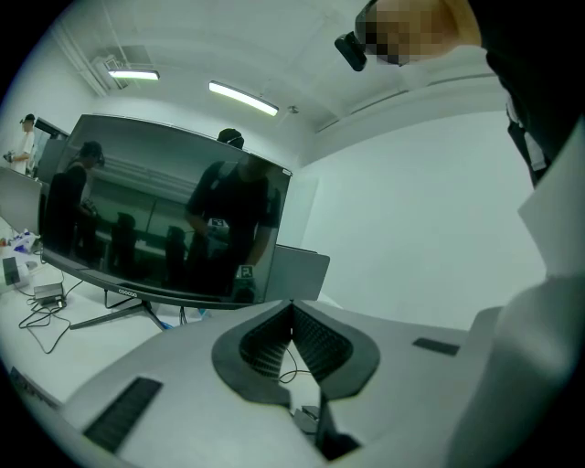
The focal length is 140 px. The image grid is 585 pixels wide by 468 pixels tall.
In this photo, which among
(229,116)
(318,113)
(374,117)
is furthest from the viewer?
(318,113)

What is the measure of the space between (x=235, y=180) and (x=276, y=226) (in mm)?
141

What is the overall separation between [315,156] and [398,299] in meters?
2.989

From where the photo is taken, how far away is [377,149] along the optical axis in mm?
1330

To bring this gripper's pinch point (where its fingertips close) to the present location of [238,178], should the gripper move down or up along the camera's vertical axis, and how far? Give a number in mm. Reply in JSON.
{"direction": "up", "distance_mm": 172}

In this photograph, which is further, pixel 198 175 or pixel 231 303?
pixel 231 303

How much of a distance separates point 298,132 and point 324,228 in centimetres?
241.0

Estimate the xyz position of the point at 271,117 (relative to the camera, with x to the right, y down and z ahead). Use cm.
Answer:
(-46.2, -245.3, 240.9)

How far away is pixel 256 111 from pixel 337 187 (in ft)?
7.765

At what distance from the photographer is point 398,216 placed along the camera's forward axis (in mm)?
1076

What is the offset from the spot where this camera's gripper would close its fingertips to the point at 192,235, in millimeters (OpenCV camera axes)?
(-208, -48, 129)

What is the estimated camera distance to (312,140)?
2.901m

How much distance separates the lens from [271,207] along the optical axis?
323 mm

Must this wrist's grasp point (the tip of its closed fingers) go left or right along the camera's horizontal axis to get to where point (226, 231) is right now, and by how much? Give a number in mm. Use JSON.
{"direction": "left", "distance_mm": 148}

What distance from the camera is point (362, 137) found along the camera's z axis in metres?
1.816

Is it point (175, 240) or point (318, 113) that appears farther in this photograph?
point (318, 113)

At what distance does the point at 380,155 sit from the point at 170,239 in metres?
1.869

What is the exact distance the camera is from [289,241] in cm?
257.6

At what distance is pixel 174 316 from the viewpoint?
25.6 cm

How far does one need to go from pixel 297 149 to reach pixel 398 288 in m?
3.079

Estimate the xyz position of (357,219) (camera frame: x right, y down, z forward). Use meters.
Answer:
(0.725, -0.145, 1.450)

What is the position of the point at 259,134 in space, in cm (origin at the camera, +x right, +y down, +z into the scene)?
(-67.9, -198.3, 240.4)

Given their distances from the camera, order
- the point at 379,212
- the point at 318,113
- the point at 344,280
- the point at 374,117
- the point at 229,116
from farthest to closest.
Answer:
the point at 318,113 > the point at 229,116 > the point at 374,117 > the point at 344,280 > the point at 379,212

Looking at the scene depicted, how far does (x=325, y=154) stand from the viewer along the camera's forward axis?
8.371ft

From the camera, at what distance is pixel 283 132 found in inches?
102.48

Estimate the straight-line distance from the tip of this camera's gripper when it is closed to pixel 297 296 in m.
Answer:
0.452

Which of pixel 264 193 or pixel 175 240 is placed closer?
pixel 175 240
